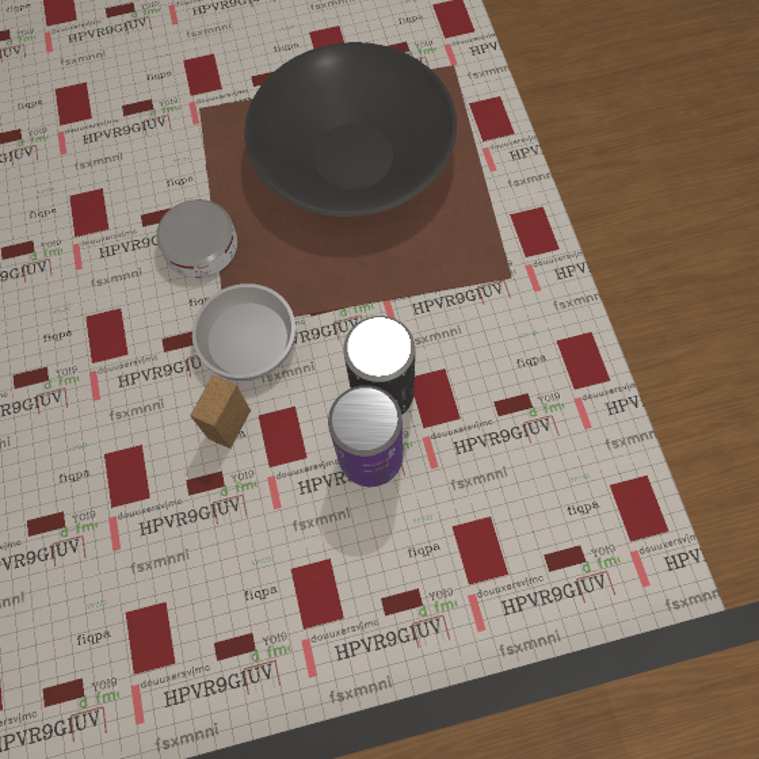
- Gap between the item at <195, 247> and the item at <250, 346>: 3.6 cm
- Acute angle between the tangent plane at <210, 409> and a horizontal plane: 0°
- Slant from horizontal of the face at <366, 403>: 0°
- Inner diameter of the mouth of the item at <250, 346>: 10.1 cm
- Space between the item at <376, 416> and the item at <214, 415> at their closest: 10.3 cm
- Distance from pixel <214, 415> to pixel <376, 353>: 16.7 cm
